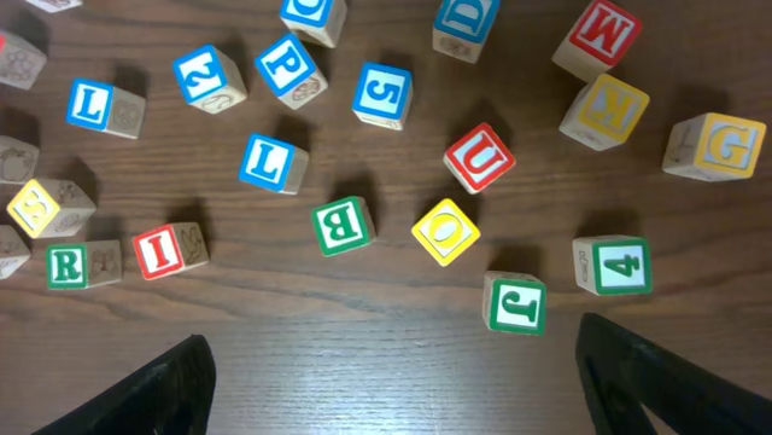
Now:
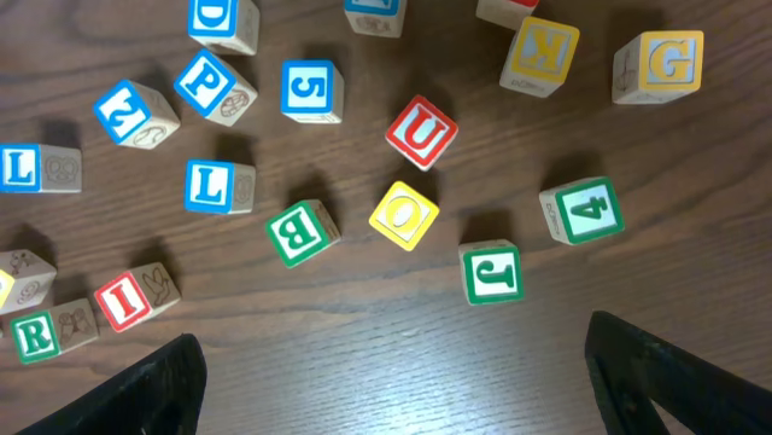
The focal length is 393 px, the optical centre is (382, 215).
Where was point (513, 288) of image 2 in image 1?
[533, 323]
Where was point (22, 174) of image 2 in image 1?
[91, 111]
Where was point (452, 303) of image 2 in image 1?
[468, 324]
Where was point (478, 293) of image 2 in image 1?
[499, 320]
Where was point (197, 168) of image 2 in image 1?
[259, 143]
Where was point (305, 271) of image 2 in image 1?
[336, 262]
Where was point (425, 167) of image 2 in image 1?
[475, 191]
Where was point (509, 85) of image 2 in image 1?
[569, 132]
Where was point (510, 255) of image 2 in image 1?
[538, 292]
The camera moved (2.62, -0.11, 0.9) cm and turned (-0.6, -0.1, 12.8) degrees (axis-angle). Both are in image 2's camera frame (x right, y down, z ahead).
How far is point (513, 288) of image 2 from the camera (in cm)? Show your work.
Same point in image 1: (533, 323)
Lens distortion: small
With the camera's turn undone = (533, 323) rotated by (0.6, 0.1, -12.8) degrees = (553, 283)
Shift in x = 553 − 513 = 40 px
Pixels from centre = 553 − 382 = 171 px
Depth = (focal length × move right − pixels from centre × move ahead) / shift = (393 × 2.62 − 171 × 0.9) / 40 = (1029.66 − 153.9) / 40 = 875.76 / 40 = 21.9 cm
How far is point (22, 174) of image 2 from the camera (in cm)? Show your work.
Same point in image 1: (91, 111)
Lens distortion: small
With the camera's turn undone = (91, 111) rotated by (0.6, 0.1, -12.8) degrees = (75, 174)
Shift in x = 75 − 22 = 53 px
Pixels from centre = 75 − 382 = -307 px
Depth = (focal length × move right − pixels from centre × move ahead) / shift = (393 × 2.62 − (-307) × 0.9) / 53 = (1029.66 − (-276.3)) / 53 = 1305.96 / 53 = 24.6 cm
